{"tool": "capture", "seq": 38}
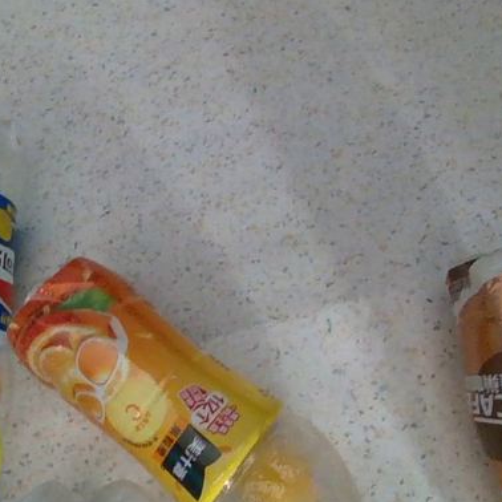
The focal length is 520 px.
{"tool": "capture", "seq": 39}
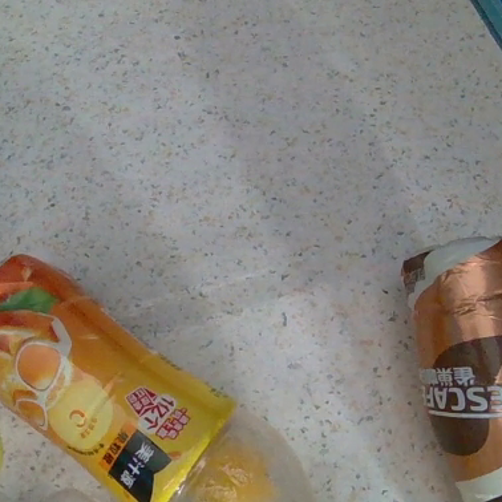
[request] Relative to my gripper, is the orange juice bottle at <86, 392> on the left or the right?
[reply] left
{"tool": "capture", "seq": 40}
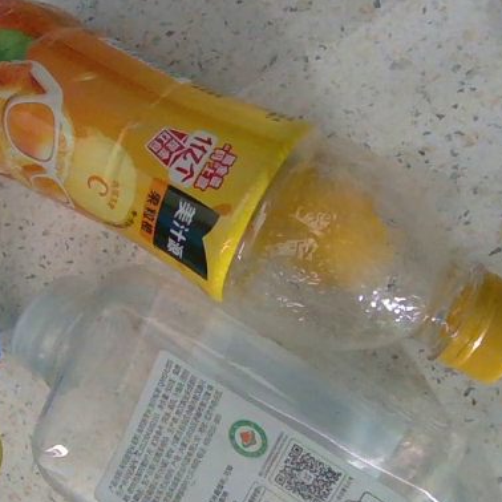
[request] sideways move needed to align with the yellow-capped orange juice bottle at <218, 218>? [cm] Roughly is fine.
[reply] 1 centimeter to the left
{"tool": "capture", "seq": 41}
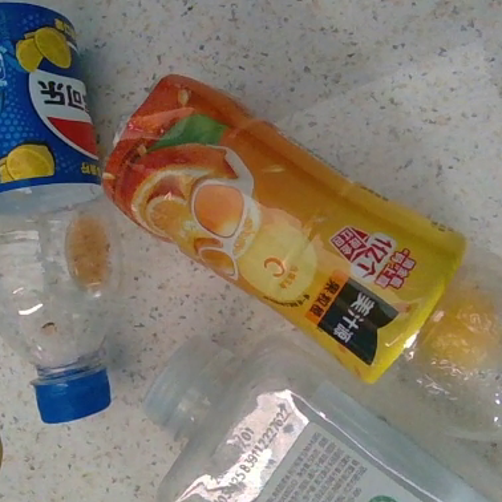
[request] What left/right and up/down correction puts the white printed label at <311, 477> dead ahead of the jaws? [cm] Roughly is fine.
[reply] 2 centimeters to the right, then 8 centimeters down
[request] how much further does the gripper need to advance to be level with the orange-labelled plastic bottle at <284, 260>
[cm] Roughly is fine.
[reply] about 8 centimeters
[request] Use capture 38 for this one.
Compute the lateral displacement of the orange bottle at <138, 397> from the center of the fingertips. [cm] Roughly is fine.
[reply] 5 centimeters to the left
